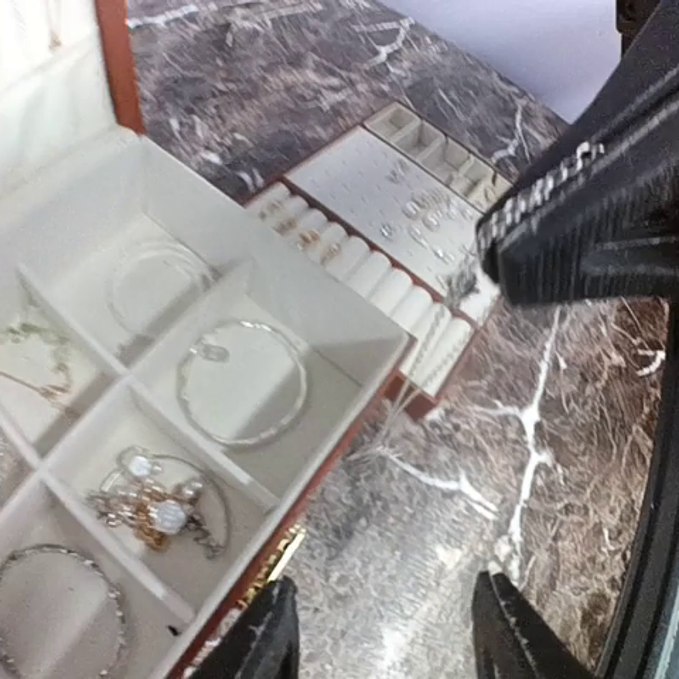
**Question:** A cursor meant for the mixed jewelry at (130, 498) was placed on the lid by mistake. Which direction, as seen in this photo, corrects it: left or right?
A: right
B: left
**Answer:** A

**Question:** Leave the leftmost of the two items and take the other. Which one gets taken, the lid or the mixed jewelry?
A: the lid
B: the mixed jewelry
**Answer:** B

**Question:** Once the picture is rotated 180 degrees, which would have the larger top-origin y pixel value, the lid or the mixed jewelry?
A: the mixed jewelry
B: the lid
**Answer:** B

